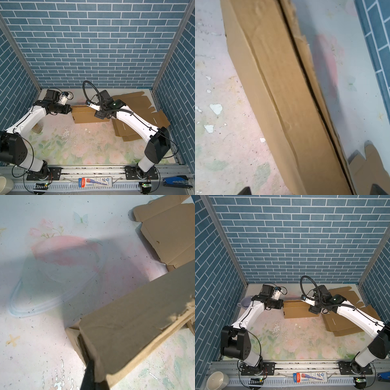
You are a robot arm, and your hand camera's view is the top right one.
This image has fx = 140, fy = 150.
The forward offset of the box at (286, 93) from the gripper's fingertips along the gripper's axis is 7 cm.
To line the gripper up with the box at (286, 93), it needs to move 2 cm to the left.
The up/down offset of the box at (286, 93) from the tool axis, in the gripper's own frame, is 4 cm up.
